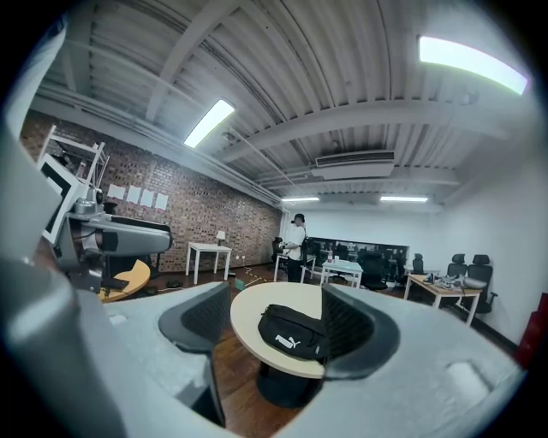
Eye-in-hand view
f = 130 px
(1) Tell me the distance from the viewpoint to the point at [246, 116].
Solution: 67.2 inches
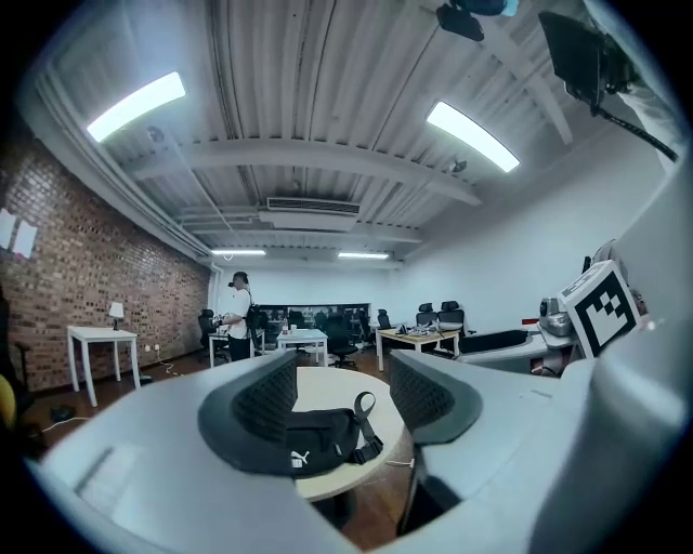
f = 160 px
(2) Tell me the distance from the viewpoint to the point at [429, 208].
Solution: 113.8 inches
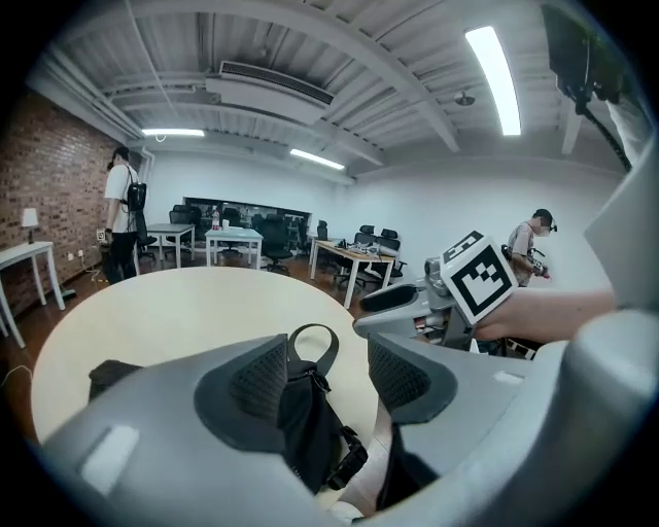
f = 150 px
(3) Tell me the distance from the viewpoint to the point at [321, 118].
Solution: 86.2 inches
